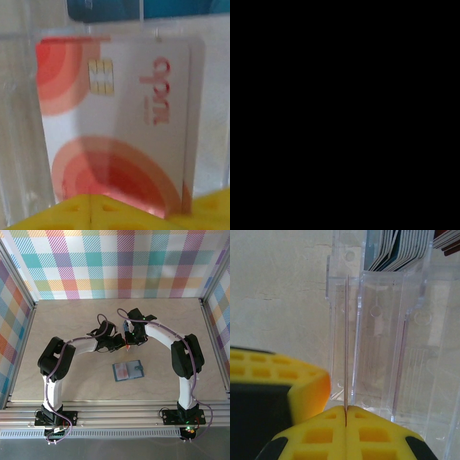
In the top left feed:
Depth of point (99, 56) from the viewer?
Maybe 7.6 cm.
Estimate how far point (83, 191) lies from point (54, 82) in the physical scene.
Close to 4.2 cm.
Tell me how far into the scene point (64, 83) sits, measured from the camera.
Close to 8.4 cm.
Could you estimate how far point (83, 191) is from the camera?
It's about 9.8 cm away.
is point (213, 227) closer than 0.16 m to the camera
Yes
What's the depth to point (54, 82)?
Depth: 8.6 cm.
